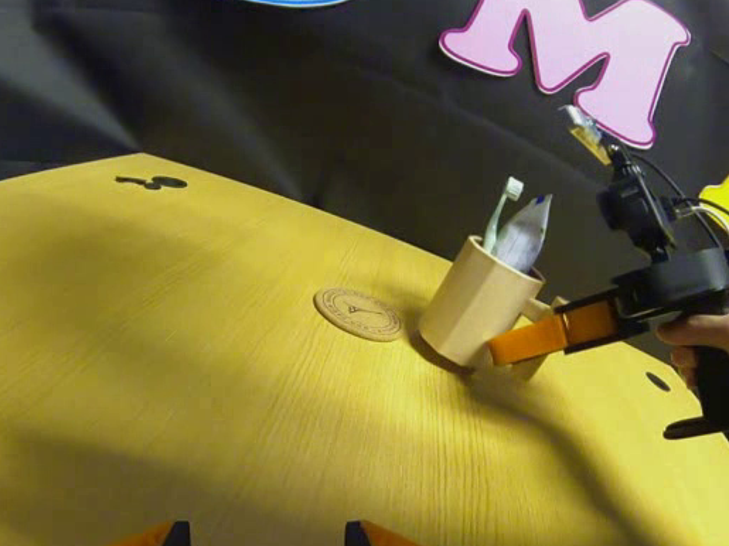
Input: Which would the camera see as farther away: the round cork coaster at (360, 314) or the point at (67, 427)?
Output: The round cork coaster at (360, 314).
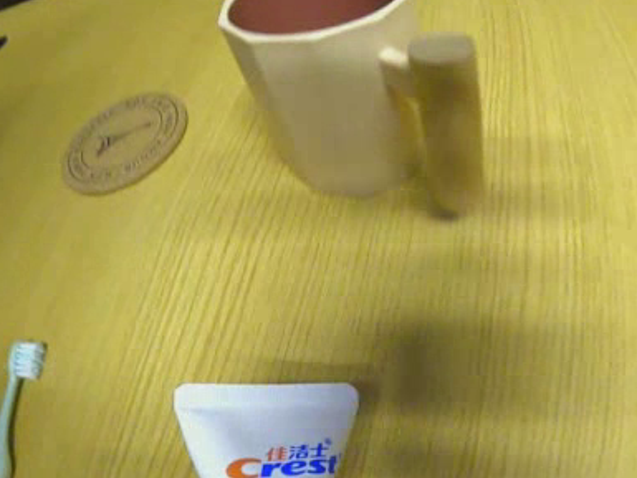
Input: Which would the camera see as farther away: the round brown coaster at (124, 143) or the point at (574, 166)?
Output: The round brown coaster at (124, 143).
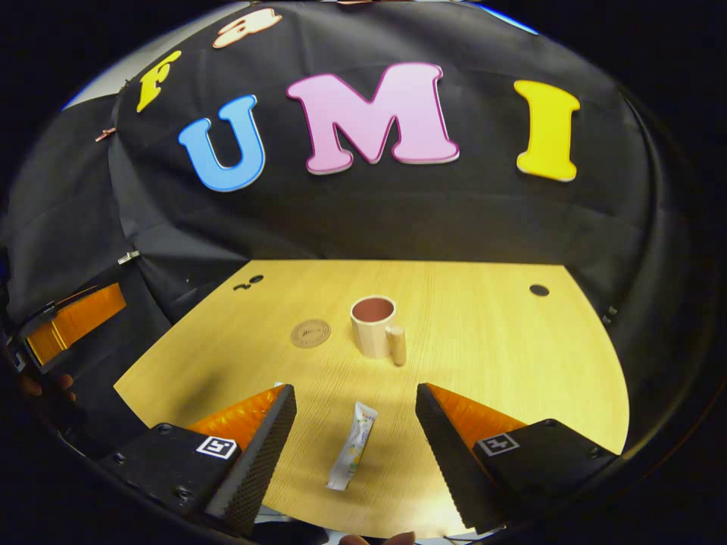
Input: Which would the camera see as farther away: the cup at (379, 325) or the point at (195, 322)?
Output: The point at (195, 322).
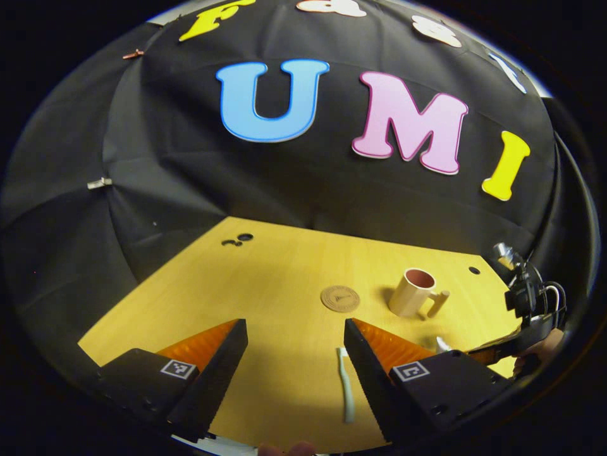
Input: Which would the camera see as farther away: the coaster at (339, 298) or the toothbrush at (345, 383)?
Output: The coaster.
